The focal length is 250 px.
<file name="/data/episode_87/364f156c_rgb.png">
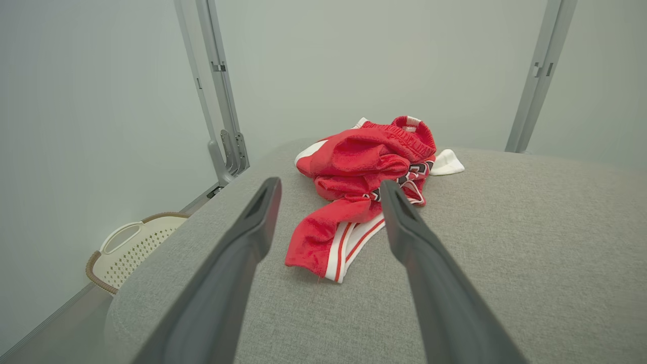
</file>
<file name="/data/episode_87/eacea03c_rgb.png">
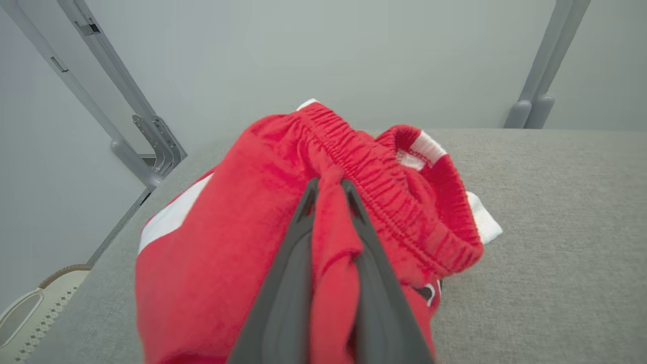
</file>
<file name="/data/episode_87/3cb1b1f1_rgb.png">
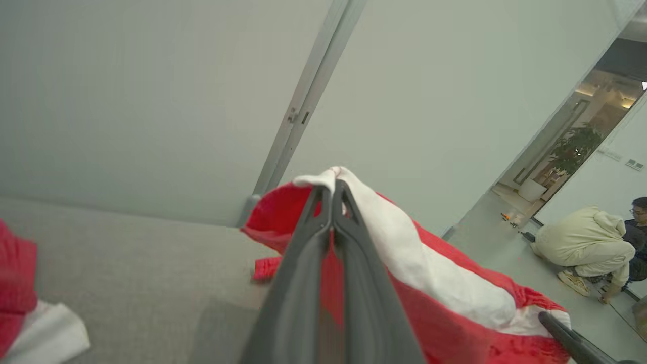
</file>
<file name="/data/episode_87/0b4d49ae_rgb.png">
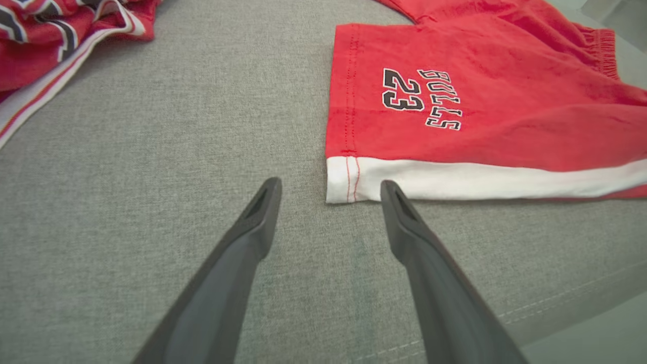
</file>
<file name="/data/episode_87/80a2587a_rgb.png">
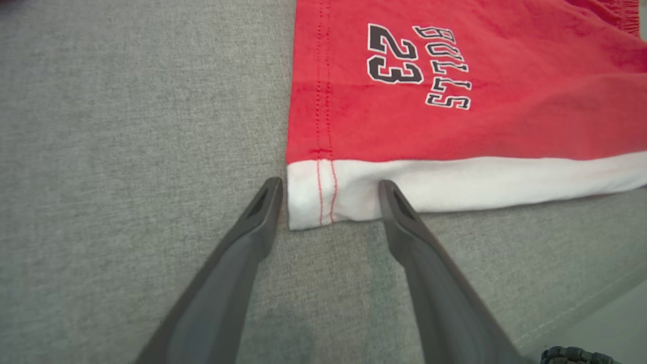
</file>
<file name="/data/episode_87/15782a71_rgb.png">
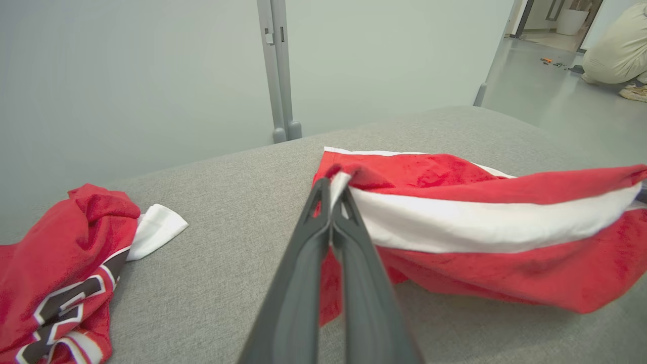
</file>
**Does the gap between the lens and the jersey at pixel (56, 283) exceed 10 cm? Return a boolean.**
True

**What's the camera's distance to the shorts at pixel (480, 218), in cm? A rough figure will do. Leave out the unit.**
13

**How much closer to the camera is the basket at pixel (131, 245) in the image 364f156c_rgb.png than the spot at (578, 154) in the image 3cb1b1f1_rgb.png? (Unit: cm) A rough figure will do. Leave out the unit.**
244

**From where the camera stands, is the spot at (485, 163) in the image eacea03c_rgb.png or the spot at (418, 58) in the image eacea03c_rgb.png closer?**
spot at (485, 163) in the image eacea03c_rgb.png

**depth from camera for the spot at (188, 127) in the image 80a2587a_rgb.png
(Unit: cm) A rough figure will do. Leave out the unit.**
10

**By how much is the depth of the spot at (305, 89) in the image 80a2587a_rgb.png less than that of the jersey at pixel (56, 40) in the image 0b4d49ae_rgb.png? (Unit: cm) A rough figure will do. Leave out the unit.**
3

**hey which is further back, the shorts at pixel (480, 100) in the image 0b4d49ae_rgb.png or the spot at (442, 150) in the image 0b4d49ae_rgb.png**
shorts at pixel (480, 100) in the image 0b4d49ae_rgb.png

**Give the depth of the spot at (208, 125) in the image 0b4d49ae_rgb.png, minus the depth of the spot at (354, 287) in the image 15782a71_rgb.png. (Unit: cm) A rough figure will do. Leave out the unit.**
9

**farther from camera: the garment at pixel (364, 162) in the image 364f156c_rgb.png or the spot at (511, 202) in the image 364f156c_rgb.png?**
spot at (511, 202) in the image 364f156c_rgb.png

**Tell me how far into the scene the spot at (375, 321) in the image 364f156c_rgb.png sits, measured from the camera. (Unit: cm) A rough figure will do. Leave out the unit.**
21

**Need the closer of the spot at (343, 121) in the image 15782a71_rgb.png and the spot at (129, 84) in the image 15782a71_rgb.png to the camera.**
spot at (129, 84) in the image 15782a71_rgb.png

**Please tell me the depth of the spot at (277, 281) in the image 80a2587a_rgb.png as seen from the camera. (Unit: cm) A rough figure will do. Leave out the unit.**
9

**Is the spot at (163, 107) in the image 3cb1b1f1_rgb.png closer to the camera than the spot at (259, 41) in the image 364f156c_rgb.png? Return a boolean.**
True

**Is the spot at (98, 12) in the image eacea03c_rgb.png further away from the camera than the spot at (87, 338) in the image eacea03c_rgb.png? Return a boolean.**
True

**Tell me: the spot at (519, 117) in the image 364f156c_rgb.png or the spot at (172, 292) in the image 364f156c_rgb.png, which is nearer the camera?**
spot at (172, 292) in the image 364f156c_rgb.png

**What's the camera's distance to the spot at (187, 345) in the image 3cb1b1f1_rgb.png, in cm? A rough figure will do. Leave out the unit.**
21

